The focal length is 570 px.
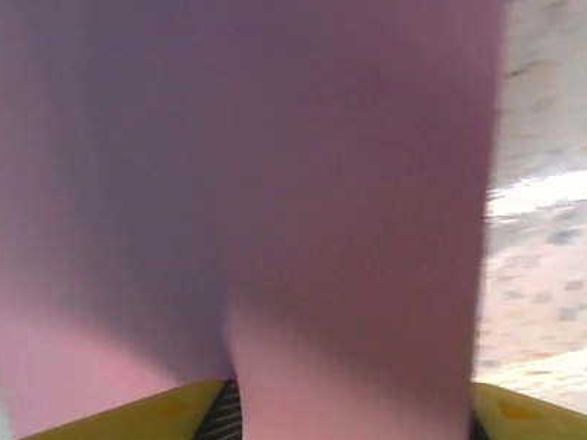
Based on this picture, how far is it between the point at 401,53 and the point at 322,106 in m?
0.015

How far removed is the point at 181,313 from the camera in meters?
0.115

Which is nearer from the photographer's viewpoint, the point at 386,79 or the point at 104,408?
the point at 386,79

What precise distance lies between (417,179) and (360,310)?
29 millimetres

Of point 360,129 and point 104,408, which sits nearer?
point 360,129

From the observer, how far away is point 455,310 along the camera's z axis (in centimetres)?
11.2

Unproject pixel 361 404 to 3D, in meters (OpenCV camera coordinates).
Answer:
(0.015, 0.039, 0.123)

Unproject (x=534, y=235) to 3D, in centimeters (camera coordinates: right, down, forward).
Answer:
(4.6, 0.3, 10.5)

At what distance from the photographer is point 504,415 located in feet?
0.246

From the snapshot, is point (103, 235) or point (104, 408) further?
point (104, 408)

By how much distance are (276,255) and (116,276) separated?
0.031 m

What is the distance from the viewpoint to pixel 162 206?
4.10 inches

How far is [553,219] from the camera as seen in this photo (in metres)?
0.104

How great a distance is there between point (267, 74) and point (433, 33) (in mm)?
27

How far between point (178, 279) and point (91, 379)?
0.108 feet

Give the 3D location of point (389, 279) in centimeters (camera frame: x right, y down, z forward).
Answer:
(1.8, 1.1, 10.9)

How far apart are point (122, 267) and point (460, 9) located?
75 millimetres

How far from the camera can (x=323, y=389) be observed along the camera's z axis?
0.397 ft

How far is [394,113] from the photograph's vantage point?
0.094 meters

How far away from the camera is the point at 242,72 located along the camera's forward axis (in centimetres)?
9.2

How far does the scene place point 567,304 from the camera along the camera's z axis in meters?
0.113
